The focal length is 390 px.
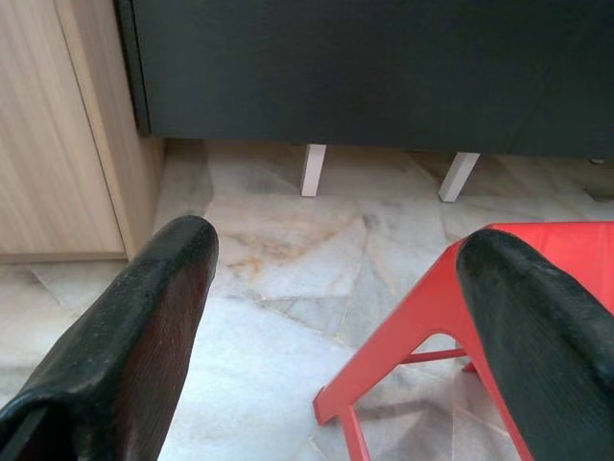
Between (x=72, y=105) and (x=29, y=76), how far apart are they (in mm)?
49

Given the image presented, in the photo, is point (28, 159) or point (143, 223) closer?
point (28, 159)

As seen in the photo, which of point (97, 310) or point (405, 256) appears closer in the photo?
point (97, 310)

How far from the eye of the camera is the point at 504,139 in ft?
2.832

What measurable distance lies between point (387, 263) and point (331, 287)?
15.8 cm

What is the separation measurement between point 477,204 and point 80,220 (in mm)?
999

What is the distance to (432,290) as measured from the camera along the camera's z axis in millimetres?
354

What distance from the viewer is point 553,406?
67 millimetres

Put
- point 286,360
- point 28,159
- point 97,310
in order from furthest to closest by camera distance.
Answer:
point 286,360, point 28,159, point 97,310

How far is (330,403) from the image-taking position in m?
0.582

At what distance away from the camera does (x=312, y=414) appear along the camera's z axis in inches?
24.98

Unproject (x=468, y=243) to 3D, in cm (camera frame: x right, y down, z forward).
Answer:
(4.2, 0.4, 10.1)

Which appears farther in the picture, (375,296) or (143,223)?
(375,296)

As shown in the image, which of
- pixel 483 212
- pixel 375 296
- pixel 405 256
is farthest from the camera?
pixel 483 212

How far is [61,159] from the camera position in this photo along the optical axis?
1.762ft

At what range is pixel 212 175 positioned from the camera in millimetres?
1026

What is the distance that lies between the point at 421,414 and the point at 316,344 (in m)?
0.216

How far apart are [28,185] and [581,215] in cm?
138.5

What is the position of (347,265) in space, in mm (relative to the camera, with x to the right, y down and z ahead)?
(90, 85, 879)

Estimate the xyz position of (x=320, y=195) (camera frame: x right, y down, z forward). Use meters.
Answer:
(0.036, -0.086, 1.043)

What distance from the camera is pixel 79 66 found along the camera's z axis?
17.92 inches

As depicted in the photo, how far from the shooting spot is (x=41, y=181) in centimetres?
55.6

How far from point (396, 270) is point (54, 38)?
28.81 inches
